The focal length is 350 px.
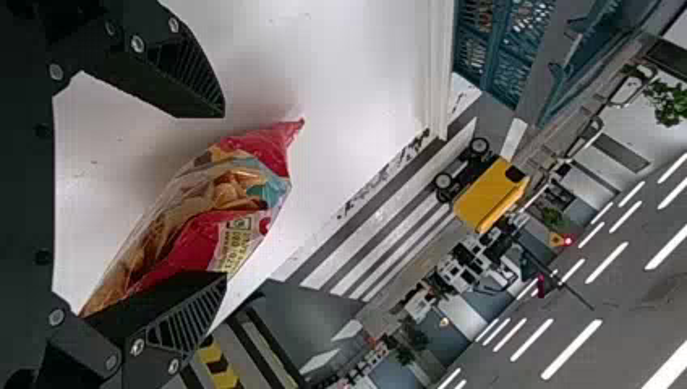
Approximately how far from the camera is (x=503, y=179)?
3514mm

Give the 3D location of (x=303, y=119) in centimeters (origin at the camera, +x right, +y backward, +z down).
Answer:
(-4.9, -37.9, -8.0)

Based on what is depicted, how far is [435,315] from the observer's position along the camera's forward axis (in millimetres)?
13032

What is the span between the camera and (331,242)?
2.923 m

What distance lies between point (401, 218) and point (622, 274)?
193.83 inches

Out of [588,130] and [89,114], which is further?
[588,130]

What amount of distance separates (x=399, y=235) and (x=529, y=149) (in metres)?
3.468

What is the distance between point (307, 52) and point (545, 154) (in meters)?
7.400

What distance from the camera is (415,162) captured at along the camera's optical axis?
300.1 centimetres

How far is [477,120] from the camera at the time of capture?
3375 mm

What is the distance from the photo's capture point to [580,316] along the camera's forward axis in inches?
238.32

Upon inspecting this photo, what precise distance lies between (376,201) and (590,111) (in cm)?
659.3

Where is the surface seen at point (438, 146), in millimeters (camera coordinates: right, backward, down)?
(788, -3110, -409)

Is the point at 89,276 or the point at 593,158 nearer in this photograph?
the point at 89,276

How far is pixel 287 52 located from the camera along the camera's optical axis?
0.305 m

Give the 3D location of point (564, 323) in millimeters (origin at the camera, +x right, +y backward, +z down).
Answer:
(3981, -6445, 2410)

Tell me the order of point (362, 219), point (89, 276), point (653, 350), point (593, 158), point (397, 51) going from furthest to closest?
point (593, 158) → point (653, 350) → point (362, 219) → point (397, 51) → point (89, 276)

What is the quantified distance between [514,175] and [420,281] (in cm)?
581.7

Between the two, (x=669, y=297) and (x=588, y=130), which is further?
(x=588, y=130)

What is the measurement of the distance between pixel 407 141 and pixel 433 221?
15.618 feet

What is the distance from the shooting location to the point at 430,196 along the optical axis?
13.502 ft

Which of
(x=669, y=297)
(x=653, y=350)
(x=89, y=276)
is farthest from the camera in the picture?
(x=669, y=297)

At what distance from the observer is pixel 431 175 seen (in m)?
3.606
